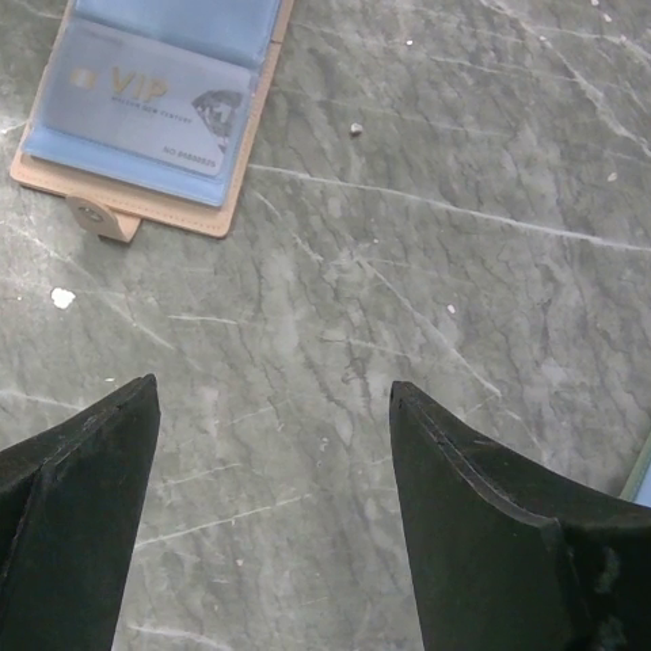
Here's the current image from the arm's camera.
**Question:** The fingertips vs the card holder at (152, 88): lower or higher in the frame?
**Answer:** lower

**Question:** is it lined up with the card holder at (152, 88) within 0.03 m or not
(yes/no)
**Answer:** no

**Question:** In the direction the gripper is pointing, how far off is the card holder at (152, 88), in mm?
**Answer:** 179 mm

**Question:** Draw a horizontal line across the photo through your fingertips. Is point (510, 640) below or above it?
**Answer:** below

